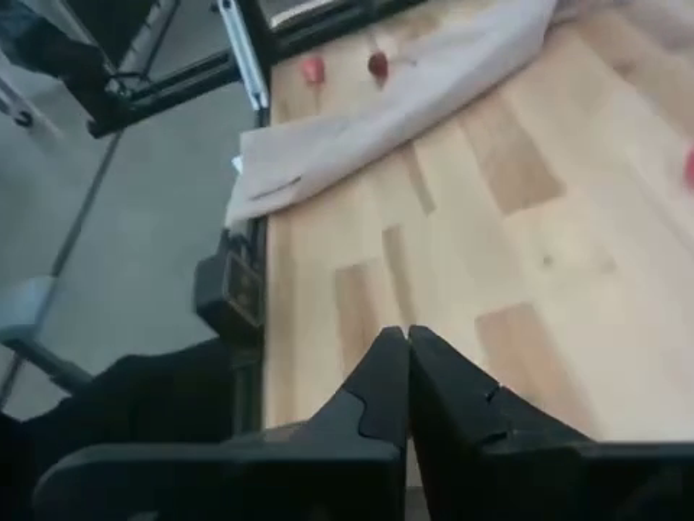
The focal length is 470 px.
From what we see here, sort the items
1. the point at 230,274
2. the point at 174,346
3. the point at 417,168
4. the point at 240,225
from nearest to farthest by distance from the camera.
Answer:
the point at 230,274
the point at 417,168
the point at 240,225
the point at 174,346

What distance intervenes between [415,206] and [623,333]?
171 millimetres

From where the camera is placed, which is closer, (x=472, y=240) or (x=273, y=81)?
(x=472, y=240)

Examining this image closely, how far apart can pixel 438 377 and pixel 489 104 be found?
380 mm

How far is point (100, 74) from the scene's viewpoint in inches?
24.70

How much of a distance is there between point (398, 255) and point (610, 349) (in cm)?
14.7

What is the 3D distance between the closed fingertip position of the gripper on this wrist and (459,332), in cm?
17.7

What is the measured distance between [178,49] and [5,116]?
1.70 metres

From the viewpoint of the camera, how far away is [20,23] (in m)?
0.56

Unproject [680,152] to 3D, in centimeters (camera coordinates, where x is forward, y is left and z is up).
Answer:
(30.3, -22.1, 7.1)

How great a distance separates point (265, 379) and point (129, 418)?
1.375ft

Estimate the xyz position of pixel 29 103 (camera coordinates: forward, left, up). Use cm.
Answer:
(368.1, 245.8, 121.6)

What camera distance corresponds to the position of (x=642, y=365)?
0.746ft

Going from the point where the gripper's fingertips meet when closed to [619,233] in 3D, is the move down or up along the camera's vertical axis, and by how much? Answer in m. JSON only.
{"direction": "up", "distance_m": 0.035}

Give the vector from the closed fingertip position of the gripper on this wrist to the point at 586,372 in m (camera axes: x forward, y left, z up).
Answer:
(0.126, -0.109, -0.038)

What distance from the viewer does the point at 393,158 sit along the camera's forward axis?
407 millimetres

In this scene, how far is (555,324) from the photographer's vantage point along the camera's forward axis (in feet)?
0.85

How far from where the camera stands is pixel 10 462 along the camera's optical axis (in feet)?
2.02

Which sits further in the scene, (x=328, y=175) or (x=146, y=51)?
(x=146, y=51)

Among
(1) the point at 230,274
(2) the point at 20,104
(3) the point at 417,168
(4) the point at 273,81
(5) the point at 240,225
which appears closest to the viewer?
(1) the point at 230,274

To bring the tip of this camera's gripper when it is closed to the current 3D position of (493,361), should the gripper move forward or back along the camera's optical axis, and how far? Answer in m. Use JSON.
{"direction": "forward", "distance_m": 0.148}

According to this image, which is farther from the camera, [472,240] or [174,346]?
[174,346]

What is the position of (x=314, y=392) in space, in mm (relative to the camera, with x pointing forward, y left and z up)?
(285, 20, -80)

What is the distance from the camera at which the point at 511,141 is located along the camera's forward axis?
36.9cm

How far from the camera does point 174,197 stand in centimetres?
218.4

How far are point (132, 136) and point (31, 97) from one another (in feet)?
5.04

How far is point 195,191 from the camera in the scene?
214.8 cm
